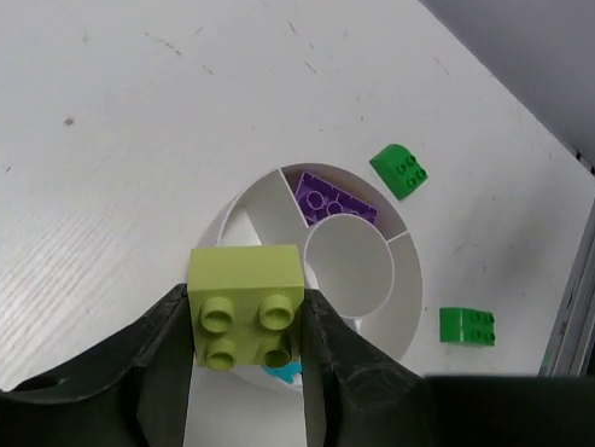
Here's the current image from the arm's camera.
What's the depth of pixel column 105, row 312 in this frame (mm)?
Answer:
About 318 mm
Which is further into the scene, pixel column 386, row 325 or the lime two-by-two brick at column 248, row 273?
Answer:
Pixel column 386, row 325
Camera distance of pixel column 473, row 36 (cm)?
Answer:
About 62.0 cm
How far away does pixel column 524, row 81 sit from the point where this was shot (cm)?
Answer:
About 63.3 cm
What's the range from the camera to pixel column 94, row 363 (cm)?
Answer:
About 8.3 cm
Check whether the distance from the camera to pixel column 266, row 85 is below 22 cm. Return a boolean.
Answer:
False
